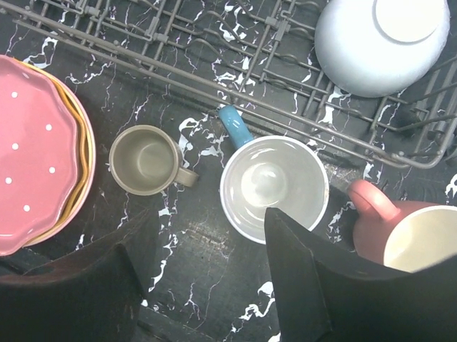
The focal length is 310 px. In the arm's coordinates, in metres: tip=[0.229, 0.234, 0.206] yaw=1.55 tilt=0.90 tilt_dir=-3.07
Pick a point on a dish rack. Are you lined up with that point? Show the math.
Dish rack: pixel (251, 38)
Spot straight below the gripper: (216, 200)
Offset right in the image ≈ 0.028 m
Offset up in the image ≈ 0.169 m
Image right, in the arm's axes = (cos(yaw), sin(yaw)) = (cos(1.55), sin(1.55)) = (0.021, 1.000)
Image up, in the arm's axes = (-sin(yaw), cos(yaw)) = (-1.000, 0.021)
Move = offset right × image right + offset up × image up = 0.028 × (0.021, 1.000) + 0.169 × (-1.000, 0.021) = (-0.168, 0.032) m
Target = tip + move = (0.229, 0.234) + (-0.168, 0.032) = (0.061, 0.266) m
Distance to move = √((-0.168)² + 0.032²) = 0.171 m
Lined up (within 0.02 m)? 0.171 ≥ 0.02, so no
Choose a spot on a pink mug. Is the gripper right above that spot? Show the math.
Pink mug: pixel (411, 233)
Spot straight below the gripper: (216, 200)
Offset right in the image ≈ 0.185 m
Offset up in the image ≈ -0.038 m
Image right, in the arm's axes = (cos(yaw), sin(yaw)) = (cos(1.55), sin(1.55)) = (0.021, 1.000)
Image up, in the arm's axes = (-sin(yaw), cos(yaw)) = (-1.000, 0.021)
Move = offset right × image right + offset up × image up = 0.185 × (0.021, 1.000) + (-0.038) × (-1.000, 0.021) = (0.042, 0.184) m
Target = tip + move = (0.229, 0.234) + (0.042, 0.184) = (0.271, 0.418) m
Distance to move = √(0.042² + 0.184²) = 0.189 m
Lined up (within 0.02 m)? 0.189 ≥ 0.02, so no
